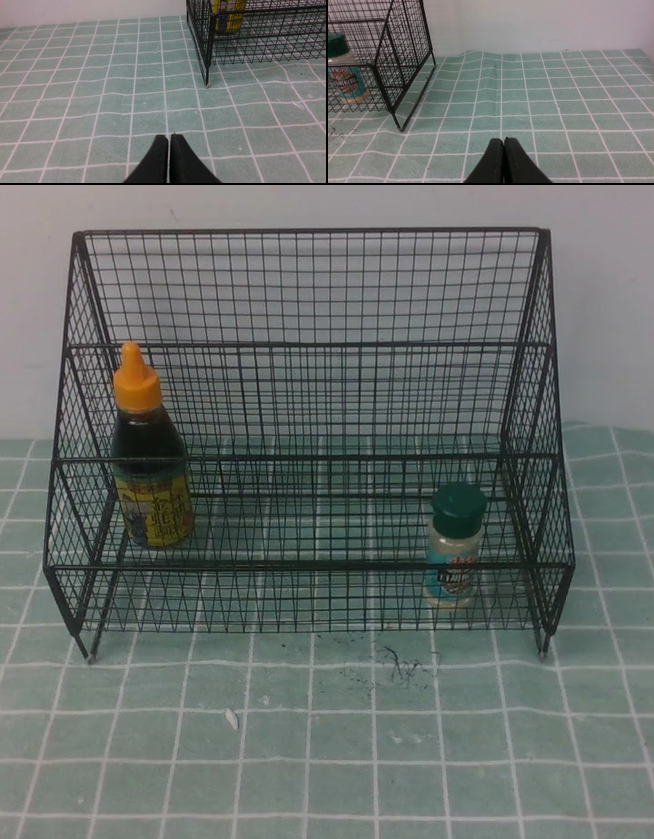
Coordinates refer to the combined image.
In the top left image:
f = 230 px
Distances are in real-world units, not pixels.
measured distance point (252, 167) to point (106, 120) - 0.189 meters
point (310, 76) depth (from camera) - 0.359 meters
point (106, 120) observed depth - 0.311 meters
